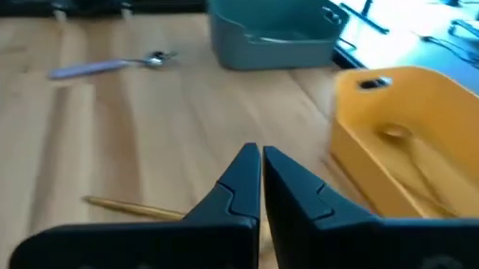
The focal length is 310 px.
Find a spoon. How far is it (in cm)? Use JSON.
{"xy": [155, 60], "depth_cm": 43.8}
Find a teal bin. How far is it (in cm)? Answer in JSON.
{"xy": [276, 27], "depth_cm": 55.9}
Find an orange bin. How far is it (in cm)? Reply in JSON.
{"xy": [449, 169], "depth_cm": 32.5}
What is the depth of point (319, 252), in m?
0.055
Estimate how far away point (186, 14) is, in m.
0.598
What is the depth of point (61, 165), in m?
0.281
